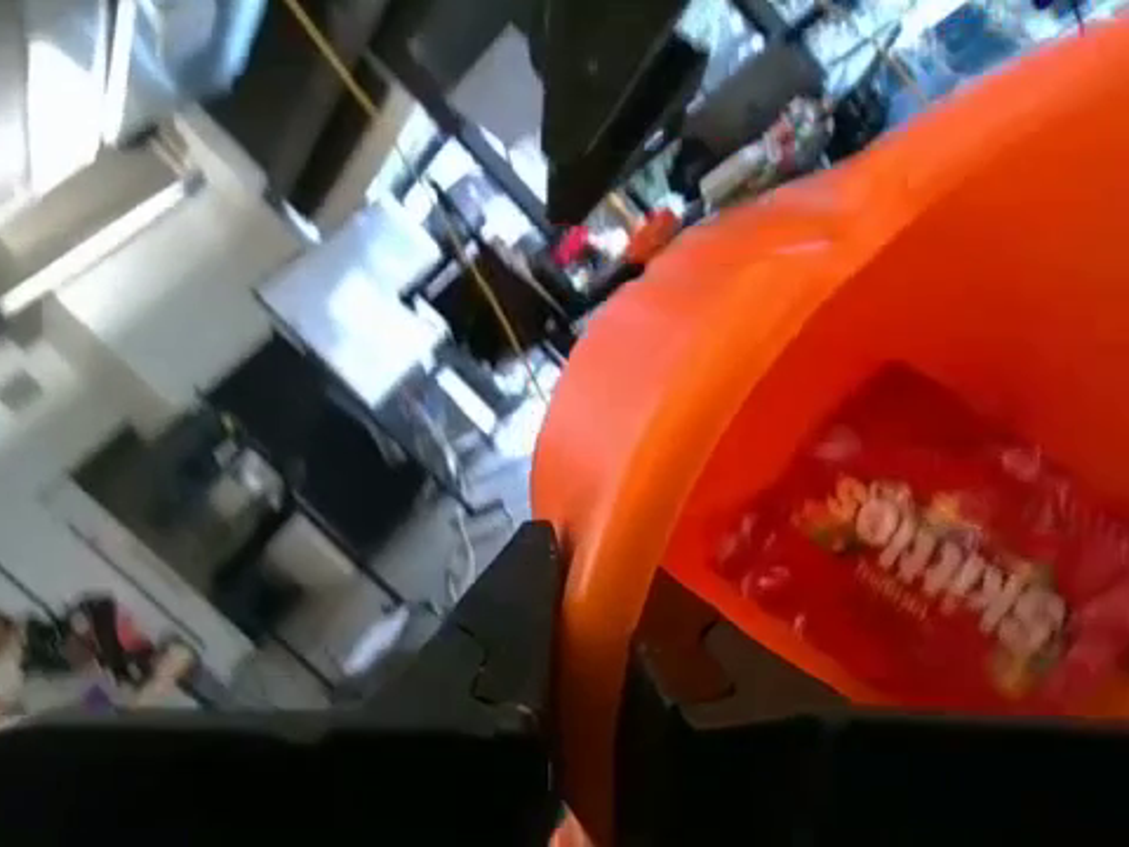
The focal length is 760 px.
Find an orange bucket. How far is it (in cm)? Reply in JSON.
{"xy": [986, 257], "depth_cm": 14.1}
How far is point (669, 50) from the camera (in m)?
0.235
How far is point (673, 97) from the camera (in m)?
0.235
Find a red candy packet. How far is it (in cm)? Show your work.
Position in the image: (944, 563)
Edges: (792, 461), (1116, 672)
Apparent size = sqrt((1116 - 792)**2 + (672 - 461)**2) = 387 px
Physical size ~ 7.6 cm
Depth = focal length * physical size / apparent size = 760 * 7.6 / 387 = 14.9 cm
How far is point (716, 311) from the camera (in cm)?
8.6
